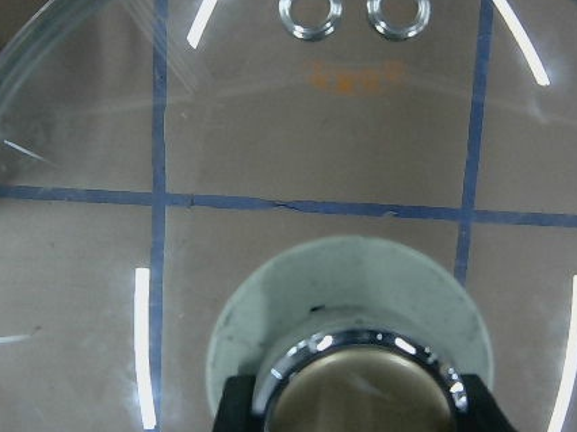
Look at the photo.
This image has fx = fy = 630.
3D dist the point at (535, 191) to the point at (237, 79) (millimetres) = 240
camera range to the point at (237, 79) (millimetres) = 439
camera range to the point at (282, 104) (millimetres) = 463
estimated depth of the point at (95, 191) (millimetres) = 473
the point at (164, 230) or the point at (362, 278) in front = point at (362, 278)
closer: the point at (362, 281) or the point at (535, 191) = point at (362, 281)
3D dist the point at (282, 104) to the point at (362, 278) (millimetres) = 319
